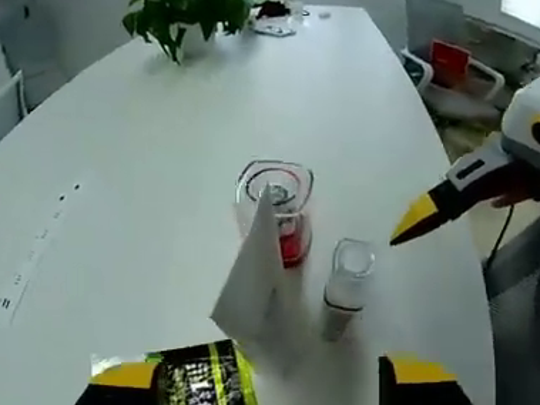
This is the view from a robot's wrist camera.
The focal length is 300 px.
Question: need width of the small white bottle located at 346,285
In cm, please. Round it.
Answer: Maybe 2 centimetres.

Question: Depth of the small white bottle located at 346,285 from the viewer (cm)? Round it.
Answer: The depth is 18 centimetres.

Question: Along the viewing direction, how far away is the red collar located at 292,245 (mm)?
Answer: About 174 millimetres from the camera.

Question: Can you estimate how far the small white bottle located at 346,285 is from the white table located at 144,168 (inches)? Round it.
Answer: About 15 inches.

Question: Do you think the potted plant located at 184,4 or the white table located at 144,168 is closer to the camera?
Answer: The closer one is the white table.

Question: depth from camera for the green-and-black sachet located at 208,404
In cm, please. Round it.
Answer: Looks like 23 centimetres.

